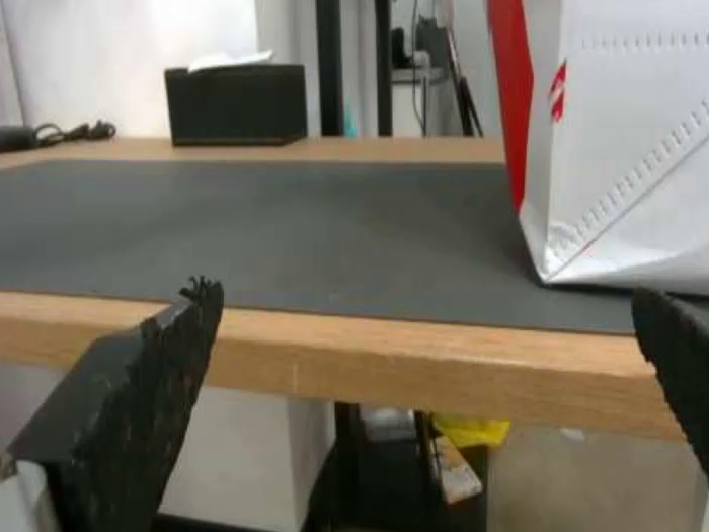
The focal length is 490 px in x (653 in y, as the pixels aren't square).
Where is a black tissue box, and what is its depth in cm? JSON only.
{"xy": [244, 103], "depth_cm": 77.3}
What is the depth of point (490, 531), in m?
1.21
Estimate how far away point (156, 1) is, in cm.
90.3
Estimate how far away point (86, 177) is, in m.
0.57
